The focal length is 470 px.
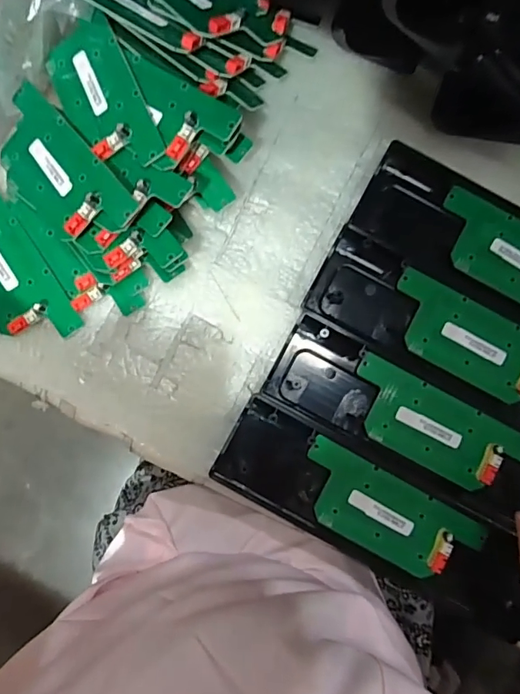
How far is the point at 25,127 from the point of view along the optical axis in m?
0.326

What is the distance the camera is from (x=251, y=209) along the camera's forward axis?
0.351 meters

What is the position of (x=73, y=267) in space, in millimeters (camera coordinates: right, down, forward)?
(-134, -57, 338)

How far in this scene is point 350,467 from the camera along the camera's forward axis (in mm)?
331

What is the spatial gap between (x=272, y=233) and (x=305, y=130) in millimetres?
83

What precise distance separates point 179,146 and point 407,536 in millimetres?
304

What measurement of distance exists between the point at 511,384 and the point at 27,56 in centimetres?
40.7

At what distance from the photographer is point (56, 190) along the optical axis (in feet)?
1.023

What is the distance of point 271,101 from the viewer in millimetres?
357

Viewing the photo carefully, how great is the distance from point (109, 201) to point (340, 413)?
0.214 meters

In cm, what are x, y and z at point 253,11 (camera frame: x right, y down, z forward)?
(-0.5, -24.2, 34.2)

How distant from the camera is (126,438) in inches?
13.47

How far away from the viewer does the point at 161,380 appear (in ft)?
1.117

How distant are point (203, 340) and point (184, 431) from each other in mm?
69

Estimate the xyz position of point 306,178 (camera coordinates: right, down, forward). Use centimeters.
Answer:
(3.5, -12.7, 35.5)

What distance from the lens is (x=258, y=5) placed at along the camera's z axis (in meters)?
0.343

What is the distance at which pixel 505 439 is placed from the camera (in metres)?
0.335

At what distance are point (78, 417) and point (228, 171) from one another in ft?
0.702
